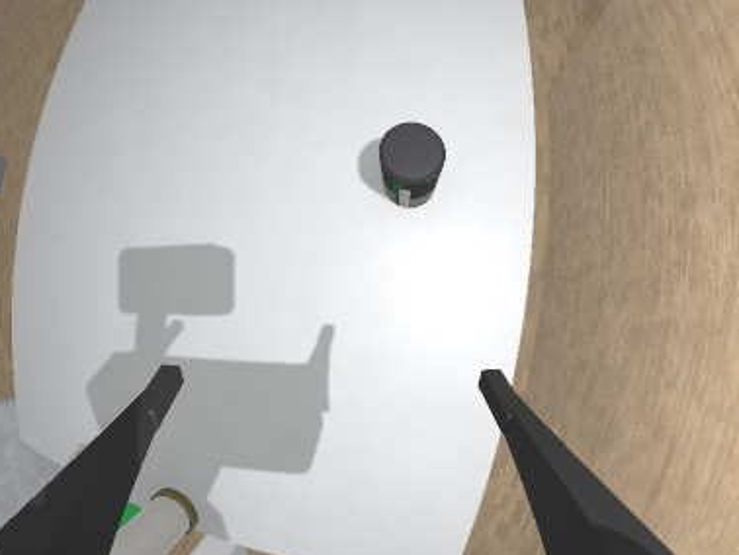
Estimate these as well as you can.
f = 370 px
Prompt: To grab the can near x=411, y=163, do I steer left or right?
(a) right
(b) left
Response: a

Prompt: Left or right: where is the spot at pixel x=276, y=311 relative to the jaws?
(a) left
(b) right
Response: a

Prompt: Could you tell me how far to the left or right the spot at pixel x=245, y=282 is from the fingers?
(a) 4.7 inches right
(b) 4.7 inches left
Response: b

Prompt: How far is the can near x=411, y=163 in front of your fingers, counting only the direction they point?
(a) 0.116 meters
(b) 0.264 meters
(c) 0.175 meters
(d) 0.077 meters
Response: b

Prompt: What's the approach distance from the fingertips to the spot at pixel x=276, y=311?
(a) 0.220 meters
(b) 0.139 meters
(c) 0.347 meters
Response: c

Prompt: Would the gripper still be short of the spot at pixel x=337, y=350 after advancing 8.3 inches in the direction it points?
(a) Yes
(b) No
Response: a

